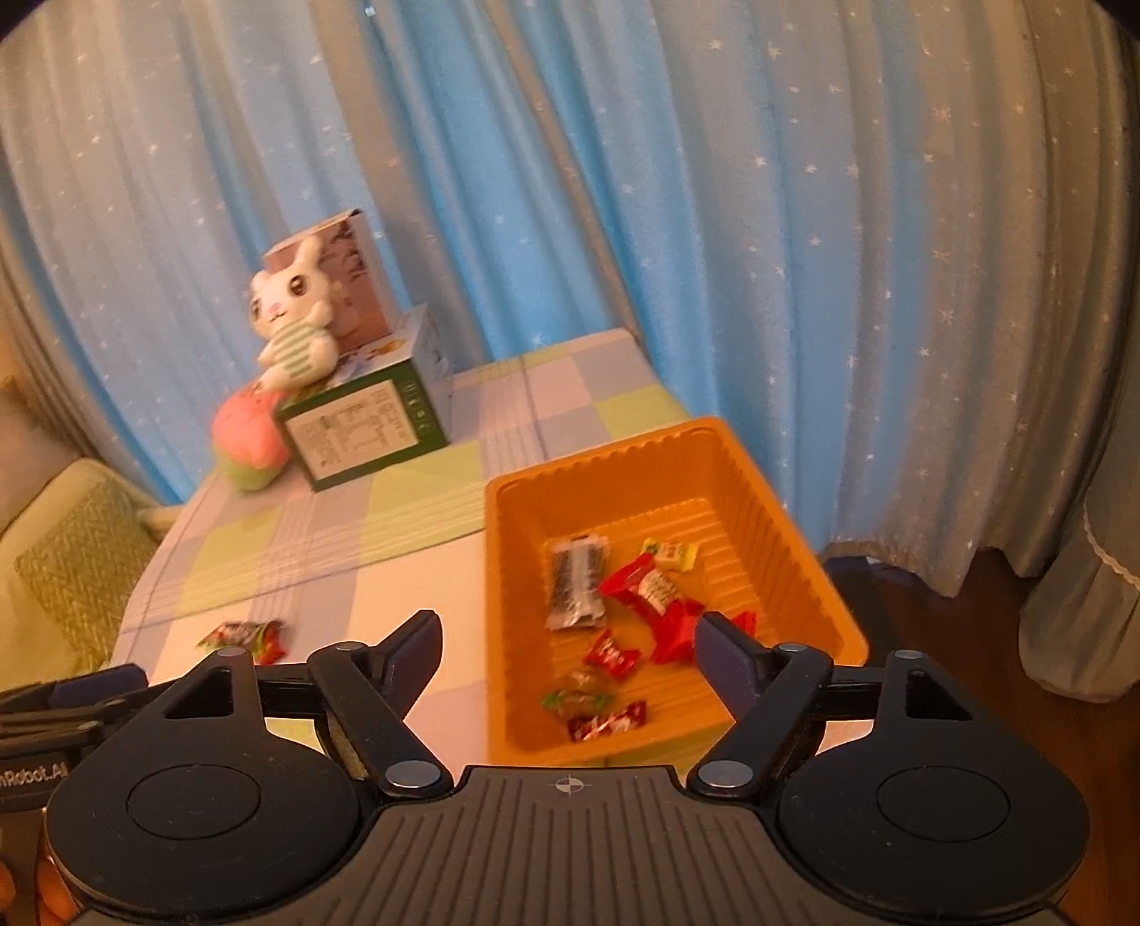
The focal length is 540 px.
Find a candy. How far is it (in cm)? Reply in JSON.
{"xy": [619, 660], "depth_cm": 34.5}
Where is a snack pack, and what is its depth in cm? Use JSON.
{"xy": [576, 602], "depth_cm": 38.9}
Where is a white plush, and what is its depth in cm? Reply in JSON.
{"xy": [291, 310], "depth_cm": 56.3}
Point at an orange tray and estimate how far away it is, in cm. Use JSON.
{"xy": [686, 480], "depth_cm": 46.4}
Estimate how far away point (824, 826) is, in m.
0.04
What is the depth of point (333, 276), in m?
0.63
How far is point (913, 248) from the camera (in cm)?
68.5
